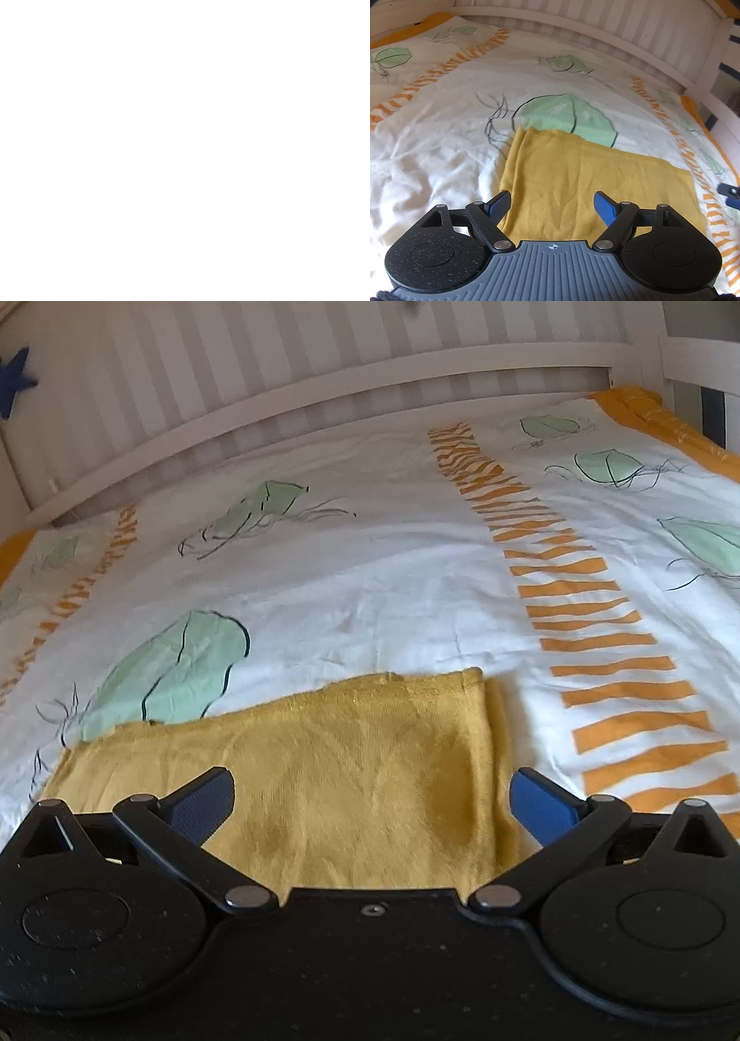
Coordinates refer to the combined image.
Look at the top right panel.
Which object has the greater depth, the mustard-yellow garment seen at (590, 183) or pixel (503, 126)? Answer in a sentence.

Of the mustard-yellow garment seen at (590, 183) and pixel (503, 126), the one sitting further away is pixel (503, 126).

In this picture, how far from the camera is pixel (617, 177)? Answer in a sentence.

From the viewpoint of this photo, pixel (617, 177) is 27.0 centimeters away.

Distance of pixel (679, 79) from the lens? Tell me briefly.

The distance from the camera to pixel (679, 79) is 87.6 centimeters.

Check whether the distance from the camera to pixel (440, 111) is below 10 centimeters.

nope

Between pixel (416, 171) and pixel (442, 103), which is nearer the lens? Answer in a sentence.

Between pixel (442, 103) and pixel (416, 171), the one closer to the camera is pixel (416, 171).

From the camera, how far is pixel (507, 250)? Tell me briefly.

The range from the camera to pixel (507, 250) is 5.8 centimeters.

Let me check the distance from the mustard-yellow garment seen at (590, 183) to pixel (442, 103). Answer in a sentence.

The real-world distance between the mustard-yellow garment seen at (590, 183) and pixel (442, 103) is approximately 32.0 centimeters.

